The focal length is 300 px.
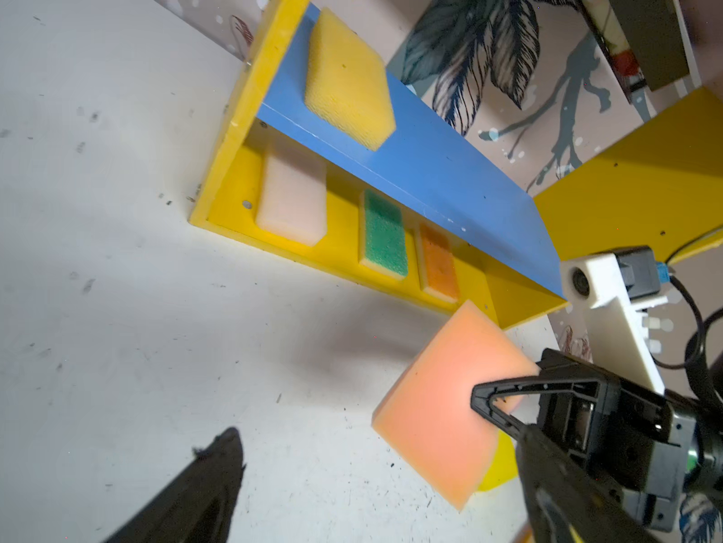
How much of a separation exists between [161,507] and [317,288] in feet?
0.920

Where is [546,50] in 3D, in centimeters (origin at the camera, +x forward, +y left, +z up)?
(47.9, -30.6, 34.0)

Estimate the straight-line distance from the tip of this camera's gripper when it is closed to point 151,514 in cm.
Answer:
5.6

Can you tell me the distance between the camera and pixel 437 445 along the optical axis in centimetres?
19.6

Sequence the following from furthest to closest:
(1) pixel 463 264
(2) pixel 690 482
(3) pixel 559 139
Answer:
(3) pixel 559 139, (1) pixel 463 264, (2) pixel 690 482

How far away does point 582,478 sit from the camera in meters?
0.069

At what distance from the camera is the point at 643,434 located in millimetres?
163

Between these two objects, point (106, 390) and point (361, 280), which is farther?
point (361, 280)

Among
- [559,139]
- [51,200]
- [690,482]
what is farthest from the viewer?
[559,139]

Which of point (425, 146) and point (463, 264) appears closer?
point (425, 146)

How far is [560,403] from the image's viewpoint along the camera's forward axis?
0.642ft

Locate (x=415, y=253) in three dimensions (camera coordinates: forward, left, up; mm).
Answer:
(473, -85, 27)

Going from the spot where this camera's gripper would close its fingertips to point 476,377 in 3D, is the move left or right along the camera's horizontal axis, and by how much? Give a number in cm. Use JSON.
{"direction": "right", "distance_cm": 7.4}

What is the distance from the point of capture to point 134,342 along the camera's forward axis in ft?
0.749

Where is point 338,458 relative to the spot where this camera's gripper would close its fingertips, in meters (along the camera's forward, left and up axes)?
(0.184, 0.025, -0.108)

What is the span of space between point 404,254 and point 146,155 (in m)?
0.299

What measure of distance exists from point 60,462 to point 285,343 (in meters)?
0.153

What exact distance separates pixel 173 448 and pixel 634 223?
0.581m

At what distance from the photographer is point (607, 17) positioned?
31.0 cm

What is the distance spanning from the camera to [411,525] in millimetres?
292

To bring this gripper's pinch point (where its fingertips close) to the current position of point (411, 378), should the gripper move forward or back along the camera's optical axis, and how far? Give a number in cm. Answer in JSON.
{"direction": "forward", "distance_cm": 10.6}

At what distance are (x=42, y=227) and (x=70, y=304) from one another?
5.7cm

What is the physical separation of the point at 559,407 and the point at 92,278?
1.098ft

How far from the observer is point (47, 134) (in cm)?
25.3

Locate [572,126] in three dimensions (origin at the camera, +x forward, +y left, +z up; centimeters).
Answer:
(58.2, -42.4, 27.1)

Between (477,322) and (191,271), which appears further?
(191,271)

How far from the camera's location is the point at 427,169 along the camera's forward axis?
1.044 feet
